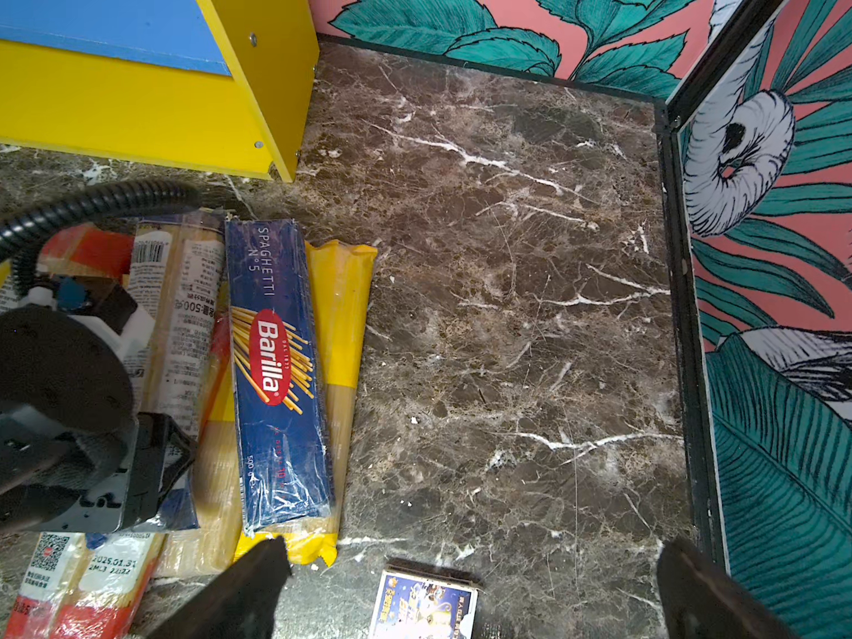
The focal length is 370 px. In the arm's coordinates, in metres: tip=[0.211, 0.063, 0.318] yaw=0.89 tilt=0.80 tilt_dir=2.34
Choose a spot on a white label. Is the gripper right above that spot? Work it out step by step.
White label: at (117, 563)
Where the gripper would land: (435, 496)
Error right in the picture ~ -0.256 m
Error up in the picture ~ -0.045 m
Picture right, in the arm's axes = (cos(yaw), sin(yaw)) = (cos(0.89), sin(0.89)) = (0.629, 0.777)
Picture up, in the arm's axes = (-sin(yaw), cos(yaw)) = (-0.777, 0.629)
Move = error right * picture right + error up * picture up = -0.256 * (0.629, 0.777) + (-0.045) * (-0.777, 0.629) = (-0.126, -0.227) m
New position = tip + move = (0.211, 0.063) + (-0.126, -0.227) = (0.085, -0.164) m
Length of the move = sqrt((-0.126)**2 + (-0.227)**2) = 0.260 m
Lined up (within 0.02 m)? 0.260 >= 0.02, so no
